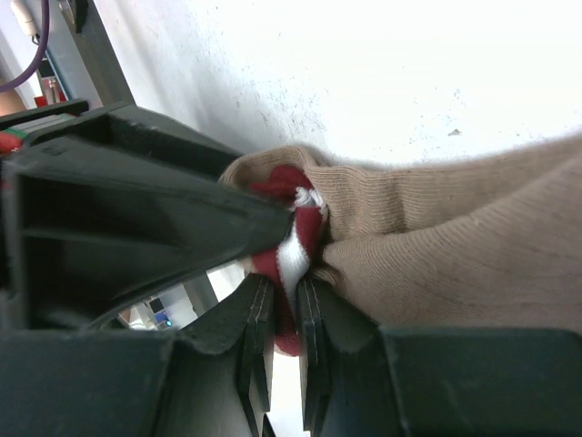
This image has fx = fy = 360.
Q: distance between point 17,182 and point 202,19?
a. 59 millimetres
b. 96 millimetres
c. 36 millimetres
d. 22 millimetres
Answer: b
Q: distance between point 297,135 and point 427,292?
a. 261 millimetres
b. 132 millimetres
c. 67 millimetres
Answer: c
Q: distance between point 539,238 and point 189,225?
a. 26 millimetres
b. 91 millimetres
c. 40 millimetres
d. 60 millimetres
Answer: b
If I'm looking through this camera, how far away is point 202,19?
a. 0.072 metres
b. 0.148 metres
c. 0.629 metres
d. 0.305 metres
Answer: b
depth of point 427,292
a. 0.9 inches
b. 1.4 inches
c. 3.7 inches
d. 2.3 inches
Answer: c
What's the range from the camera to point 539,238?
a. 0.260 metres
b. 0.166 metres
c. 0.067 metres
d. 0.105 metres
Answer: c
